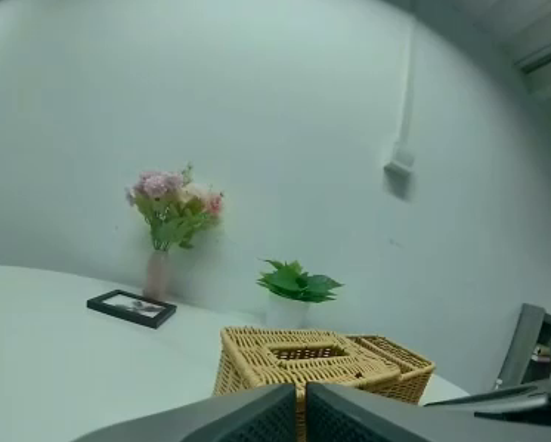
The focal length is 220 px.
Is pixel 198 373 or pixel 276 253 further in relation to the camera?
pixel 276 253

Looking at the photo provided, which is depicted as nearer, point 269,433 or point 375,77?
point 269,433

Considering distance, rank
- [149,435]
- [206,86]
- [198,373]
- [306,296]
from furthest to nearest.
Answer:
[206,86] > [306,296] > [198,373] > [149,435]

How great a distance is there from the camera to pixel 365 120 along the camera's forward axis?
741 mm

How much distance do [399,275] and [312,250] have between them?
0.34 metres

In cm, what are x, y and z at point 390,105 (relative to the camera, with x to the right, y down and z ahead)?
(41.4, -45.3, 76.7)

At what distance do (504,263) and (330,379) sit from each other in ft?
4.14

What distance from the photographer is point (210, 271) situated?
619 mm

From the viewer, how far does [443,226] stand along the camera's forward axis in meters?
0.74

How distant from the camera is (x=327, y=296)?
0.49 meters

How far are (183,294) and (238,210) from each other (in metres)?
0.29

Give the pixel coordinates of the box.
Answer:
[321,367]

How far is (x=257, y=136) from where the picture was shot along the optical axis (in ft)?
2.23

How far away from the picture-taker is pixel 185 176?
24.09 inches

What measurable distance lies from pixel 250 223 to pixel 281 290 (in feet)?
0.78

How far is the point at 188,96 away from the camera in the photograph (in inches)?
26.58

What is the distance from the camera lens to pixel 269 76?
71.4cm

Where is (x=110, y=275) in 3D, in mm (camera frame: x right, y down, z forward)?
(-496, 137, 582)
